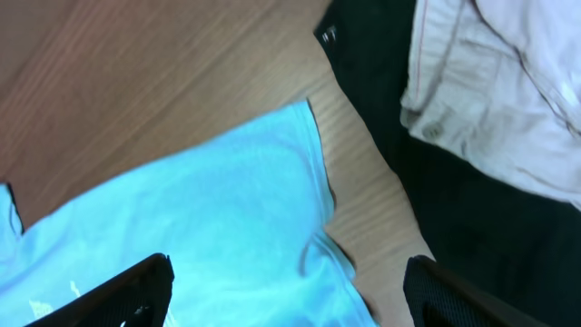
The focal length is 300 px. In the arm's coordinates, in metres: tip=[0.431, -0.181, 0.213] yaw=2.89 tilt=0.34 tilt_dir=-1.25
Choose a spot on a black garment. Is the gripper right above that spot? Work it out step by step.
Black garment: at (501, 232)
Where the gripper would land: (328, 166)
Gap right in the picture ≈ 0.161 m
Gap up in the picture ≈ -0.054 m
Picture right, in the arm's axes = (cos(yaw), sin(yaw)) = (cos(2.89), sin(2.89)) = (-0.969, 0.249)
Picture up, in the arm's axes = (-sin(yaw), cos(yaw)) = (-0.249, -0.969)
Move = gap right × picture right + gap up × picture up = 0.161 × (-0.969, 0.249) + (-0.054) × (-0.249, -0.969) = (-0.143, 0.092) m
Goal = tip + move = (0.431, -0.181) + (-0.143, 0.092) = (0.288, -0.089) m
Distance to move = √((-0.143)² + 0.092²) = 0.170 m
Lined up (within 0.02 m)? 0.170 ≥ 0.02, so no
